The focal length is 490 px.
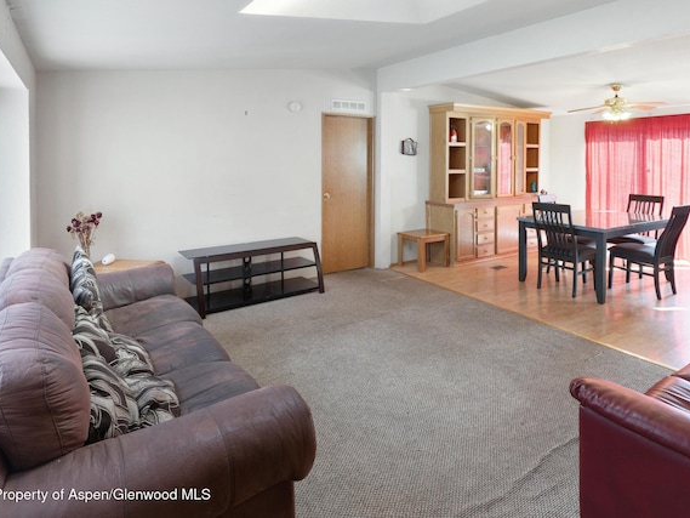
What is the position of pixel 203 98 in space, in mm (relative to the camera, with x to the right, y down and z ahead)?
(-1363, -1537, 4649)

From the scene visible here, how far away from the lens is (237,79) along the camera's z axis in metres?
4.82

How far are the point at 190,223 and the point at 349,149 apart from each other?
2120 mm

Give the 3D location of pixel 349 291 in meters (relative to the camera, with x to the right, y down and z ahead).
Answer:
(0.05, 0.34, 5.07)

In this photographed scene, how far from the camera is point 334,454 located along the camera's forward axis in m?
2.22

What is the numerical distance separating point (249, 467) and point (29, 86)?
3270 mm

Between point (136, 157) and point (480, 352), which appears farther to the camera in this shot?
point (136, 157)

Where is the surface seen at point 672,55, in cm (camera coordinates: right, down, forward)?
(274, -171, 416)

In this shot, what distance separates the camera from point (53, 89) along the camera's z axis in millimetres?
3992

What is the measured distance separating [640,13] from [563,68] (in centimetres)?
173

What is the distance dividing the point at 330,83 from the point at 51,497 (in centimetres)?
506

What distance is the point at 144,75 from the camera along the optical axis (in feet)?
14.2

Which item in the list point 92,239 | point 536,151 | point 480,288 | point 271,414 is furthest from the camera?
point 536,151

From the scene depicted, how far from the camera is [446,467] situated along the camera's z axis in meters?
2.12

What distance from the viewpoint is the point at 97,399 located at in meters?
1.39

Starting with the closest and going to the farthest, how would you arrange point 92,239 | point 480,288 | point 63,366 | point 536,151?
point 63,366 < point 92,239 < point 480,288 < point 536,151

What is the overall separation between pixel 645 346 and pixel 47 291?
374cm

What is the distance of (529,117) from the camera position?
687cm

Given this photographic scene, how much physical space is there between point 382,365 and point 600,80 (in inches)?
161

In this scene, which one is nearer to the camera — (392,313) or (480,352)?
(480,352)

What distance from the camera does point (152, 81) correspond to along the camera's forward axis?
438cm

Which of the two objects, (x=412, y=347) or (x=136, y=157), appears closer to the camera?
(x=412, y=347)

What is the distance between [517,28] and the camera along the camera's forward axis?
155 inches
